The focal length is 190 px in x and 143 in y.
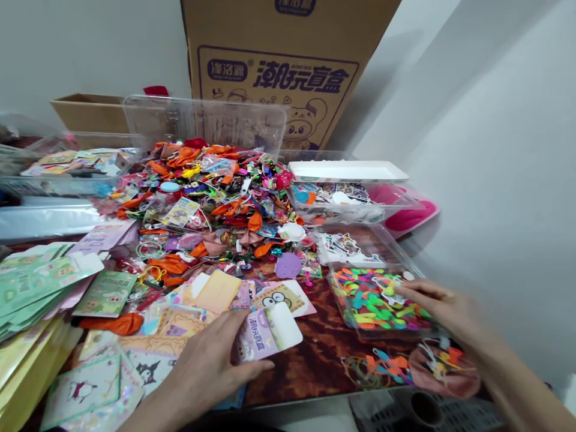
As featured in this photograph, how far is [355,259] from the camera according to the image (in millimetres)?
535

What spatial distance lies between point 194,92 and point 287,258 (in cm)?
68.4

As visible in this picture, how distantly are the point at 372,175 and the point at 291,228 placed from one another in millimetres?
395

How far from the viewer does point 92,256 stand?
0.27 meters

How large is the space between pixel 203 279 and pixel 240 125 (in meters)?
0.65

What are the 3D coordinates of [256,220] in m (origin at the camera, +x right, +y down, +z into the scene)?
(-0.075, 0.014, 0.437)

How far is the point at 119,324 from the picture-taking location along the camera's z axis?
0.26 m

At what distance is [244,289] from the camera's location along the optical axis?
37.2 cm

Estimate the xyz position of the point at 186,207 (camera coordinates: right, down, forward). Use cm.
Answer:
(-24.6, -2.6, 41.6)

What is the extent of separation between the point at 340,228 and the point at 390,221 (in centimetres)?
42.4

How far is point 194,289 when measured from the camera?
33.3 centimetres

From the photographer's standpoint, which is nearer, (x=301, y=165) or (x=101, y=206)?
(x=101, y=206)

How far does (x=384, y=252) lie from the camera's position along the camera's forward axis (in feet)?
1.98

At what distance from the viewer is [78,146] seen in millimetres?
592

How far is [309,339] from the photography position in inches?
14.01

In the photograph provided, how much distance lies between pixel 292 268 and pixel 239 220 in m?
0.19

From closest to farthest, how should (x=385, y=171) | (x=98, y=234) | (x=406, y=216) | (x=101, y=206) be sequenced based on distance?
1. (x=98, y=234)
2. (x=101, y=206)
3. (x=385, y=171)
4. (x=406, y=216)

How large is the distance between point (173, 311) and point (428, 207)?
0.94 metres

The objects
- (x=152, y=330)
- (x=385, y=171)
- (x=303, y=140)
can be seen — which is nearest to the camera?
(x=152, y=330)

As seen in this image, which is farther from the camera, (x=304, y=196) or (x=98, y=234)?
(x=304, y=196)

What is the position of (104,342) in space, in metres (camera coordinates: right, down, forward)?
(-0.288, 0.270, 0.241)

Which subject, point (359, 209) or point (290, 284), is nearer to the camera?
point (290, 284)

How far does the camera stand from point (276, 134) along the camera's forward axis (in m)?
0.58
